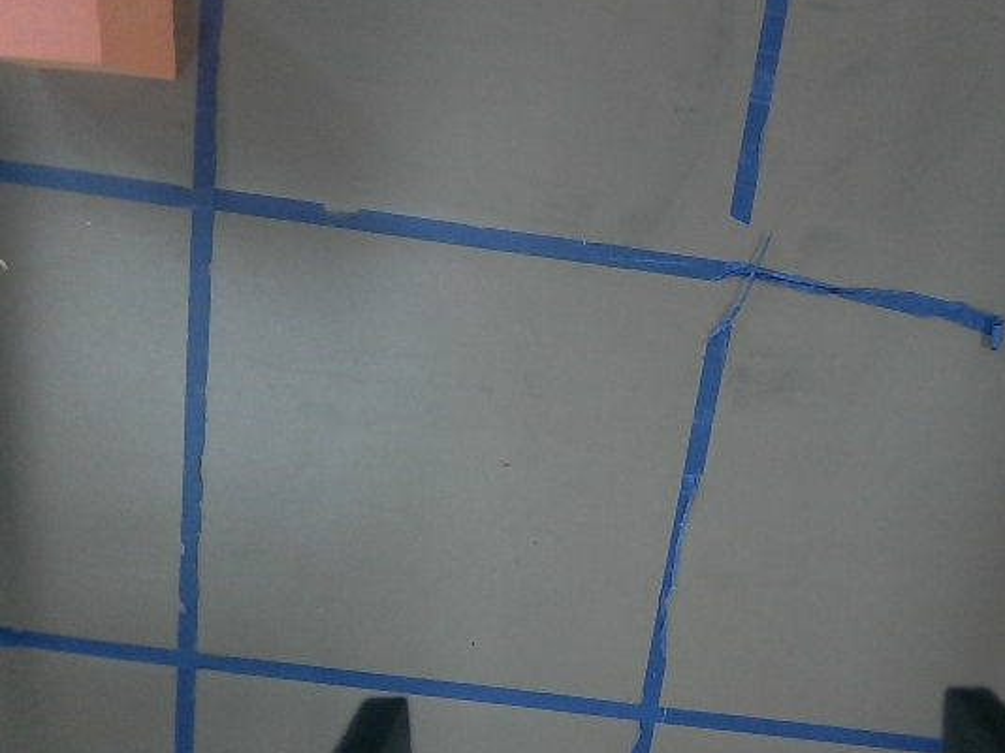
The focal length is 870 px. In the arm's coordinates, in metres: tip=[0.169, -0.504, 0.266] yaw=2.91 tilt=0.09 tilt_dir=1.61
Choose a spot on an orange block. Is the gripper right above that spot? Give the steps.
Orange block: pixel (81, 4)
Where the gripper would land: (620, 412)
Gap right in the image ≈ -0.198 m
Gap up in the image ≈ 0.175 m
Image right, in the arm's axes = (cos(yaw), sin(yaw)) = (cos(2.91), sin(2.91)) = (-0.973, 0.230)
Image up, in the arm's axes = (-sin(yaw), cos(yaw)) = (-0.230, -0.973)
Move = gap right × image right + gap up × image up = -0.198 × (-0.973, 0.230) + 0.175 × (-0.230, -0.973) = (0.152, -0.216) m
Target = tip + move = (0.169, -0.504) + (0.152, -0.216) = (0.321, -0.720) m
Distance to move = √(0.152² + (-0.216)²) = 0.264 m
Lined up (within 0.02 m)? 0.264 ≥ 0.02, so no
